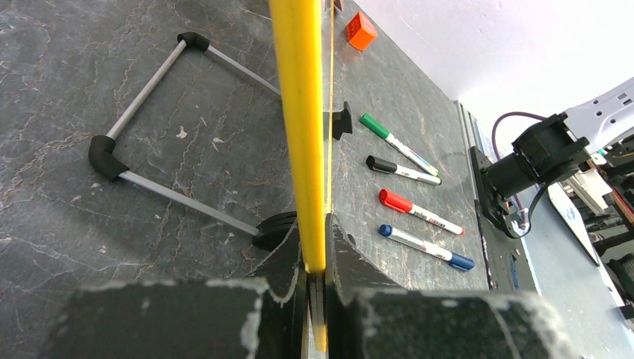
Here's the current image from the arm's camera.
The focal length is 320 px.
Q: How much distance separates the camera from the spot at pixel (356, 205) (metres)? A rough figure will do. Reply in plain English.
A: The spot at pixel (356, 205) is at a depth of 0.30 m.
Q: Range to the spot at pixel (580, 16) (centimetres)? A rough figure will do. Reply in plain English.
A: Looking through the camera, the spot at pixel (580, 16) is about 64 cm away.
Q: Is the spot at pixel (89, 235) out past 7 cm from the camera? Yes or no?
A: yes
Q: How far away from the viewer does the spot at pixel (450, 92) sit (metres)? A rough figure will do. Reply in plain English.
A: From where the picture was taken, the spot at pixel (450, 92) is about 0.79 m away.
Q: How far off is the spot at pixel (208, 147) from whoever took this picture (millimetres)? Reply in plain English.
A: The depth of the spot at pixel (208, 147) is 221 mm.
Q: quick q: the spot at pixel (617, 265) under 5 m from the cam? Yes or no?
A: yes
